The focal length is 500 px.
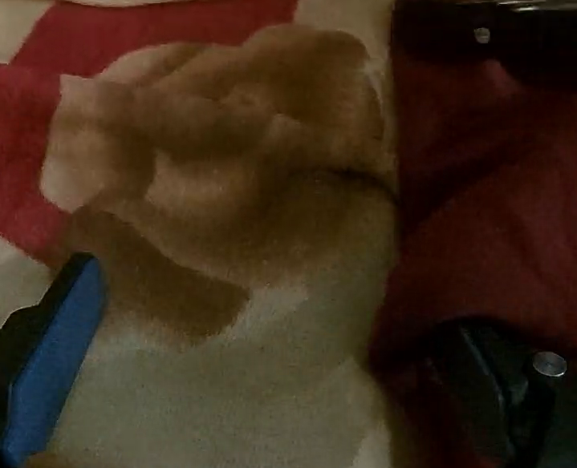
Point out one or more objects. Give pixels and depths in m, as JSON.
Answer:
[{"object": "dark maroon garment", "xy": [550, 227], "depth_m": 0.104}]

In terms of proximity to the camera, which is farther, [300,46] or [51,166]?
[300,46]

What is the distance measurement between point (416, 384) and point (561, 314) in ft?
0.127

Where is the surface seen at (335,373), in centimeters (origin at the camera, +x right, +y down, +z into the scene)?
(1.1, 3.3, 11.4)

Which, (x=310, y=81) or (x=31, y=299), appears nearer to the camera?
(x=31, y=299)

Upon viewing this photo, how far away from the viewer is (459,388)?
9.2 centimetres

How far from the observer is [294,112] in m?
0.144

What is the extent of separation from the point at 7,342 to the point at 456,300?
91mm

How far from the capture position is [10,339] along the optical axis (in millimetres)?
82

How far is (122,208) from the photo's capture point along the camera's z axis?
0.131m

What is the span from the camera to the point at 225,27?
166 millimetres

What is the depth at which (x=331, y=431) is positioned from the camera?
0.355 feet

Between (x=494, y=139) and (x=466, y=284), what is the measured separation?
43 mm

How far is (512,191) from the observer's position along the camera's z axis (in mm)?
109

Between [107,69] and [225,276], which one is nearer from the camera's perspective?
[225,276]

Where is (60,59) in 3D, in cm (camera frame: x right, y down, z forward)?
(-7.5, -5.5, 14.3)

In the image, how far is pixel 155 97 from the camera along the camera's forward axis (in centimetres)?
13.3
